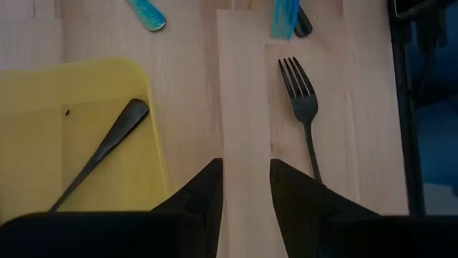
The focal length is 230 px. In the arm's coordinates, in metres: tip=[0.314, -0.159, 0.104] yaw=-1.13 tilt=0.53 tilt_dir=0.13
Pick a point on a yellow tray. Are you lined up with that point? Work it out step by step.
Yellow tray: pixel (43, 136)
Where the gripper would land: (221, 169)
Offset right in the picture ≈ -0.155 m
Offset up in the picture ≈ 0.029 m
Picture right, in the arm's axes = (cos(yaw), sin(yaw)) = (cos(-1.13), sin(-1.13)) = (0.427, -0.904)
Picture up, in the arm's axes = (-sin(yaw), cos(yaw)) = (0.904, 0.427)
Move = offset right · picture right + offset up · picture up = -0.155 · (0.427, -0.904) + 0.029 · (0.904, 0.427) = (-0.040, 0.153) m
New position = tip + move = (0.314, -0.159) + (-0.040, 0.153) = (0.274, -0.006) m
Length of the move = √((-0.040)² + 0.153²) = 0.158 m
Lined up (within 0.02 m)? 0.158 ≥ 0.02, so no
